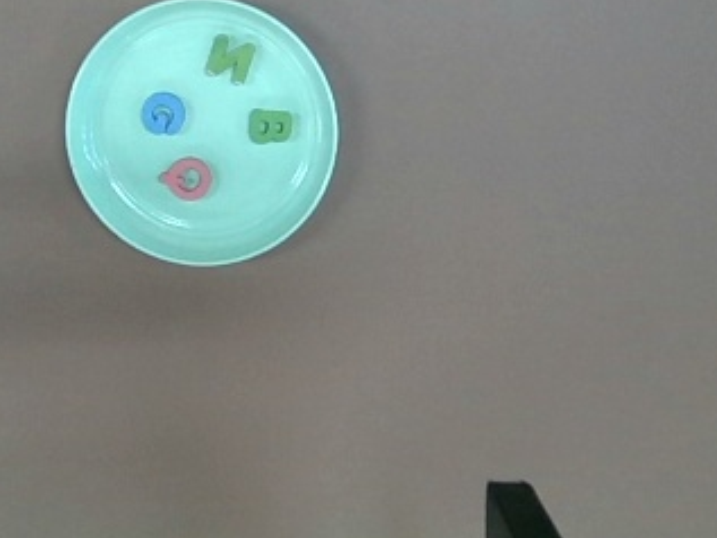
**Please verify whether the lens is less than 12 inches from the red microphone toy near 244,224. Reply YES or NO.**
not visible

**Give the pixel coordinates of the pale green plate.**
123,188

